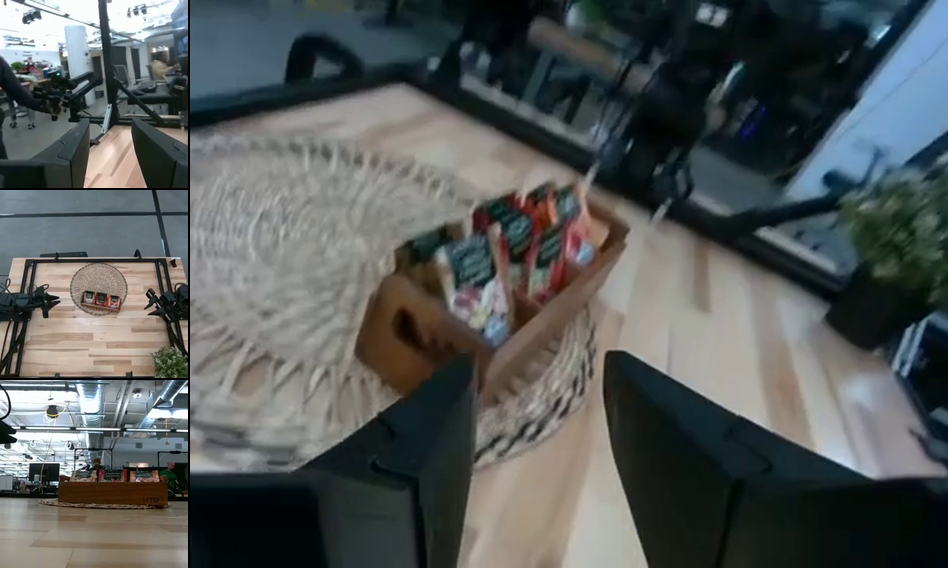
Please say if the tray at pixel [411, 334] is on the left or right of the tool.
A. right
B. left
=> B
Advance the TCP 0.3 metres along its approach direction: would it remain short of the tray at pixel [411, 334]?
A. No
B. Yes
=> A
